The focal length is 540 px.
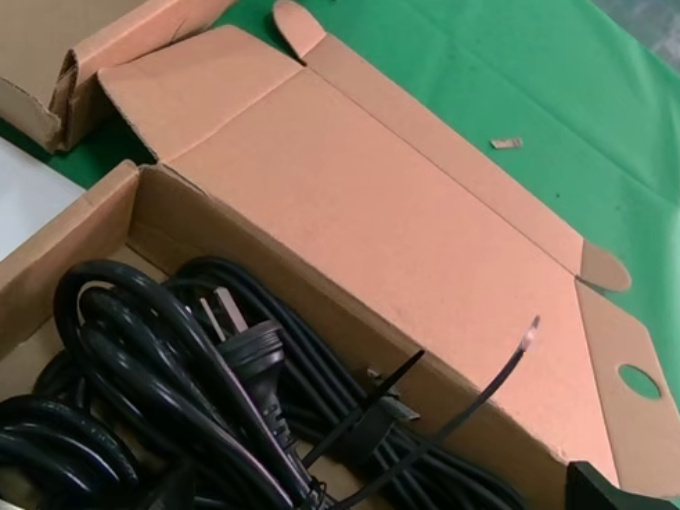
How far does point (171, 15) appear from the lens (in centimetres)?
24.8

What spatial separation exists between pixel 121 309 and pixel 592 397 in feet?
0.726

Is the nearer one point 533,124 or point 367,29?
point 367,29

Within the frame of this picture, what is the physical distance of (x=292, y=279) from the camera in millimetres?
217

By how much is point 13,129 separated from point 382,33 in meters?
0.269

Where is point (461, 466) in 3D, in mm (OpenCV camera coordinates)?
(51, 89, 229)

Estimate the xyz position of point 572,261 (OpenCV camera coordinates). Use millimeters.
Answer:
(164, 4, 378)

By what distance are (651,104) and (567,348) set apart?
43.5 centimetres

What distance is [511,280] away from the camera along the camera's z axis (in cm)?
30.4

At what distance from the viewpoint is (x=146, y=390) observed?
6.37 inches

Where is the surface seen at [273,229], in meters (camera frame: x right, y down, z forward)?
(-0.026, -0.010, 0.215)

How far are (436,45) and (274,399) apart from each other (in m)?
0.352

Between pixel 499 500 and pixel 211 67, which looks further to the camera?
pixel 211 67

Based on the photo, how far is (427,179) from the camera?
332 mm

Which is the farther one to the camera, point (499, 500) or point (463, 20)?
point (463, 20)

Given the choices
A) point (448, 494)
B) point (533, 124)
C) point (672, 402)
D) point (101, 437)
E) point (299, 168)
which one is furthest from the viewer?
point (533, 124)

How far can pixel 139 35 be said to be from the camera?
22.9 cm

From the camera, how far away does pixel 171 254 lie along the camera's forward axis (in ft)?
0.754

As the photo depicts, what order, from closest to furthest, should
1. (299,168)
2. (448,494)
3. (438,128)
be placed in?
(448,494), (299,168), (438,128)

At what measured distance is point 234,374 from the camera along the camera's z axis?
0.168 meters

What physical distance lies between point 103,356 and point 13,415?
34 mm

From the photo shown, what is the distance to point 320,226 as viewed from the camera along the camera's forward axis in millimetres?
234

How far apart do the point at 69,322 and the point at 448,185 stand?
0.240m
